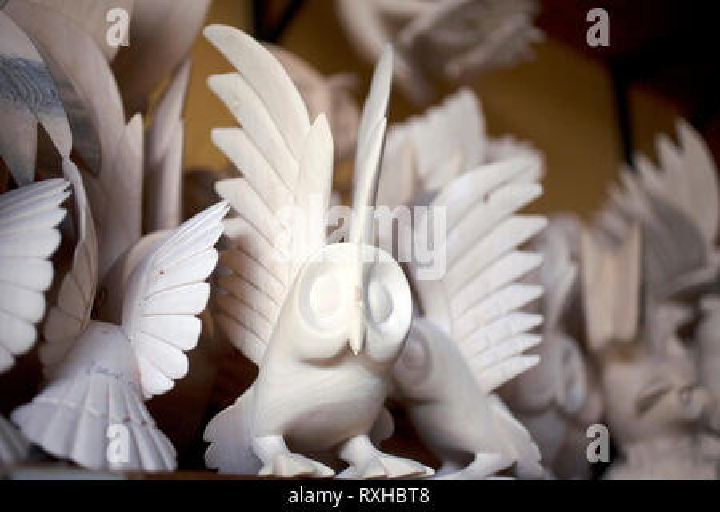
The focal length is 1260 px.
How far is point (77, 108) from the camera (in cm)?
59.7
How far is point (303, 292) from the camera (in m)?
0.549
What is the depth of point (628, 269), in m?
0.782
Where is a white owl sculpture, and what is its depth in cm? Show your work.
Location: (301, 282)
Opposite edges: (256, 42), (320, 474)
Size in pixels = sqrt((320 - 256)^2 + (474 - 42)^2) = 437 px
Real size ≈ 19.5 cm
Distance from the camera = focal length * real size / size in pixels = 1260 * 19.5 / 437 = 56.2 cm
